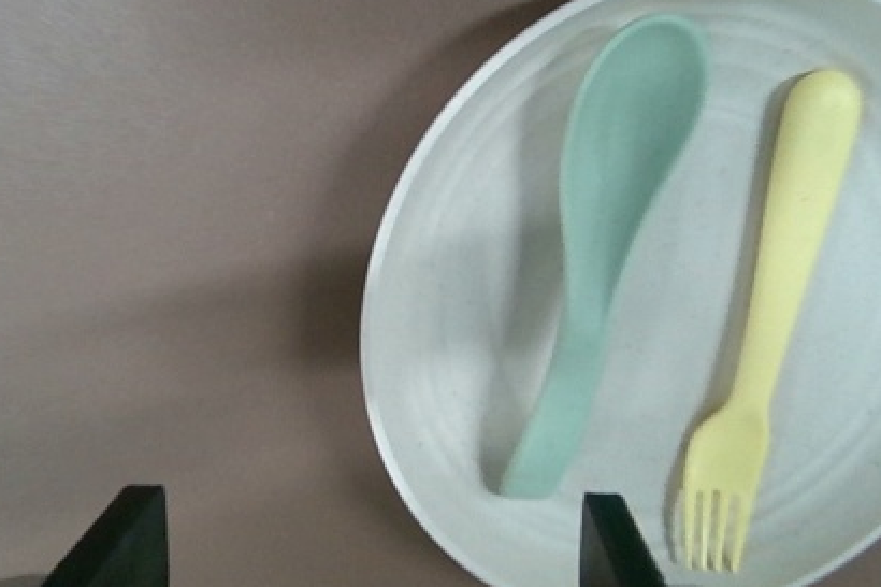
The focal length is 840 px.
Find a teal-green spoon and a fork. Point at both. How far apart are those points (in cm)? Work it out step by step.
Teal-green spoon: pixel (641, 95), depth ≈ 22.3 cm
Fork: pixel (727, 452), depth ≈ 26.9 cm
Difference in the image plane ≈ 11.5 cm
Depth difference = 26.9 - 22.3 = 4.6 cm
Total distance = sqrt(difference in the image plane^2 + depth difference^2) = sqrt(11.5^2 + 4.6^2) = 12.4 cm
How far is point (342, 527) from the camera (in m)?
0.26
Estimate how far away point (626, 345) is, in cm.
26.1
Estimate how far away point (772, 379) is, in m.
0.26
